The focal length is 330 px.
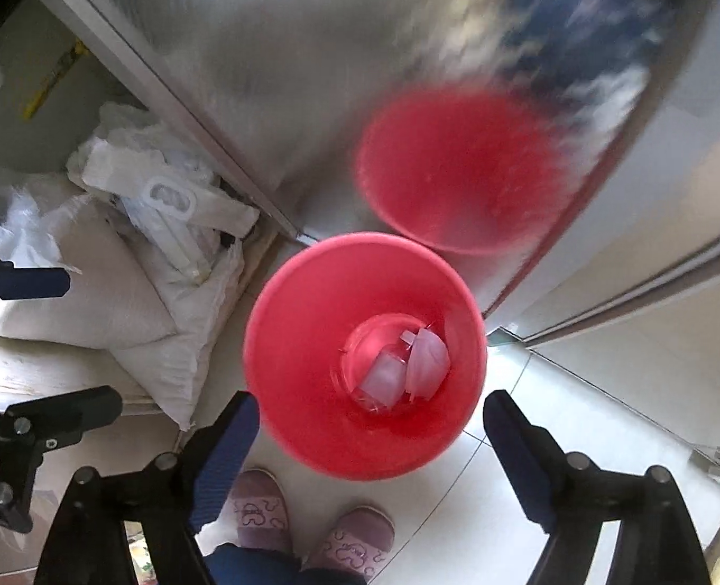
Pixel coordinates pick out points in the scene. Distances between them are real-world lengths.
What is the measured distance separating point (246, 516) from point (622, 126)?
0.628 meters

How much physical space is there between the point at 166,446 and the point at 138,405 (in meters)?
0.144

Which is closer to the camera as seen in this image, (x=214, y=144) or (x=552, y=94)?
(x=552, y=94)

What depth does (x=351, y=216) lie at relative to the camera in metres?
0.304

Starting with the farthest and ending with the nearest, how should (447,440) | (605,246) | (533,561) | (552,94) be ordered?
(533,561), (447,440), (605,246), (552,94)

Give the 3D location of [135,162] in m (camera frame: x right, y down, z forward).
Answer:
(-0.264, -0.154, 0.287)

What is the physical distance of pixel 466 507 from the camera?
42.1cm

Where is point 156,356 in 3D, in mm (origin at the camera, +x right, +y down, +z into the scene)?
(-304, 91, 405)

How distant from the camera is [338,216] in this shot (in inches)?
12.66

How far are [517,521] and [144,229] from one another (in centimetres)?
71.8

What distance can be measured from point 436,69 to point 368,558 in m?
0.568

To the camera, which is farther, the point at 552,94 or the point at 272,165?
the point at 272,165

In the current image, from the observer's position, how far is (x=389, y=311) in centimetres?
42.6

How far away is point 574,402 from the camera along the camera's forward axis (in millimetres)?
418

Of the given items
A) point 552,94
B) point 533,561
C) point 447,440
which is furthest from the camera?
point 533,561

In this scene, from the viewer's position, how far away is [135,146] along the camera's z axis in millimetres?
278

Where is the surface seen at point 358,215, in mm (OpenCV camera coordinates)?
(-2, -71, 291)

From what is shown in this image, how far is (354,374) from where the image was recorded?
0.439 meters

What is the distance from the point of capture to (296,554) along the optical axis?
0.453 m

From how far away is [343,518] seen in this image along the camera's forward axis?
0.433 metres

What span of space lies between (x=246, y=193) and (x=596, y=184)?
37.6 centimetres

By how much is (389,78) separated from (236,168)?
0.841ft

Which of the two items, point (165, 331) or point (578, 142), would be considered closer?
point (578, 142)
